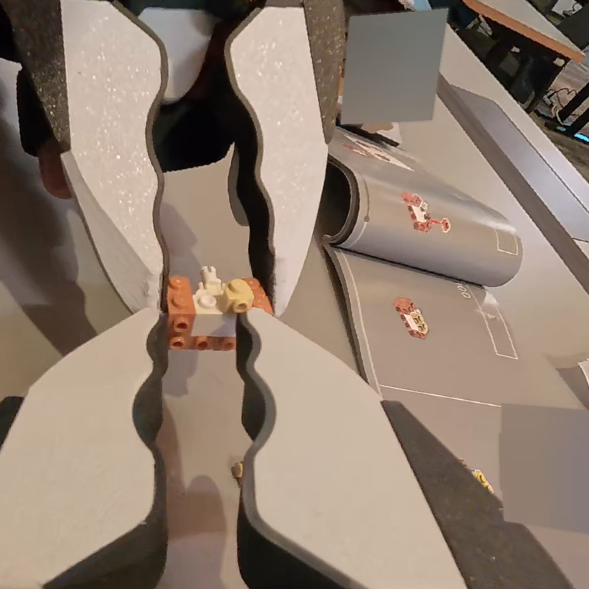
* **the surface at (85, 334) depth (from camera):** 18.4 centimeters
* **sensor-to-surface at (161, 139) distance:** 18.7 centimeters
* **the surface at (200, 450)/the surface at (181, 261) farther from lens:** the surface at (181, 261)
* **the surface at (442, 527) depth estimate:** 7.3 centimeters
* **Euclidean the surface at (442, 527)–the surface at (558, 33):** 308.4 centimeters
